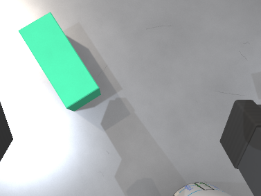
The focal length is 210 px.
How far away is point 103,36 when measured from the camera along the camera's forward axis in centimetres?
21.9

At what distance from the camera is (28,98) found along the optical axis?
8.00 inches

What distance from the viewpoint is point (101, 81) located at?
0.698 feet

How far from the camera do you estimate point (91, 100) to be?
20.9 centimetres

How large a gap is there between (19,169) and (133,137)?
11.3cm

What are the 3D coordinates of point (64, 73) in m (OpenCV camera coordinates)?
(-0.053, -0.020, 0.170)

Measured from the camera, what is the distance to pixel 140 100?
0.214m

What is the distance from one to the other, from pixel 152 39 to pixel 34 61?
0.397ft

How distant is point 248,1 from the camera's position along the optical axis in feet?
0.788

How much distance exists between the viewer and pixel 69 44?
0.173 metres

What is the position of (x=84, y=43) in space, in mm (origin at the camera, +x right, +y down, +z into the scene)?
(-48, -56, 216)

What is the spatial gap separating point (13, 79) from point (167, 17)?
16.9cm

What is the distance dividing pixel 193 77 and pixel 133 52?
0.216ft

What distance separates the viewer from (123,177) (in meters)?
0.203
